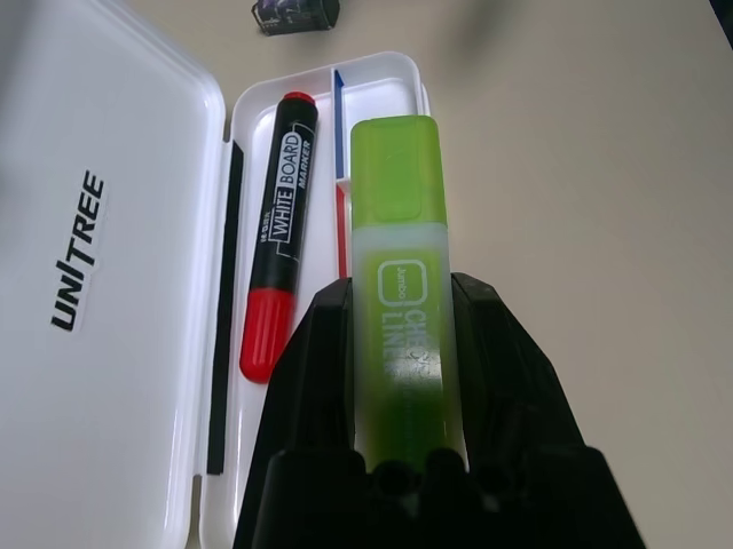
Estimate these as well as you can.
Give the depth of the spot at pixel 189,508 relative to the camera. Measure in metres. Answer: 0.14 m
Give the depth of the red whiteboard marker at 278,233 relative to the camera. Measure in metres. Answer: 0.17 m
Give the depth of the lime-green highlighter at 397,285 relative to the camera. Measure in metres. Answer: 0.11 m
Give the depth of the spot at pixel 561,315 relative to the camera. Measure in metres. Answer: 0.15 m
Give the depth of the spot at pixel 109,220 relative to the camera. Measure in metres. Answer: 0.15 m
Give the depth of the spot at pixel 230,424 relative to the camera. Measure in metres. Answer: 0.16 m
